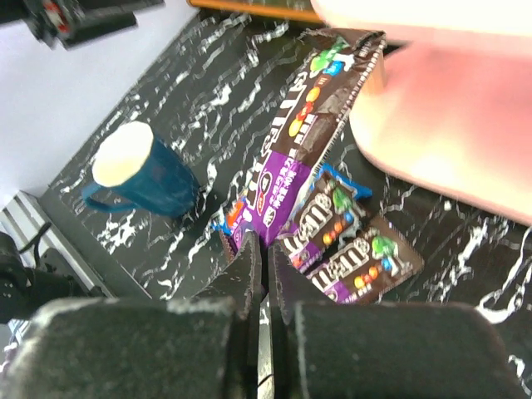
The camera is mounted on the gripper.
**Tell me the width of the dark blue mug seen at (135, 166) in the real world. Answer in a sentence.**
The real-world width of the dark blue mug seen at (135, 166) is close to 11.1 cm.

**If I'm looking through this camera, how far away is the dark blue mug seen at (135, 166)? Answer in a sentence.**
Relative to the camera, the dark blue mug seen at (135, 166) sits at a depth of 33.7 cm.

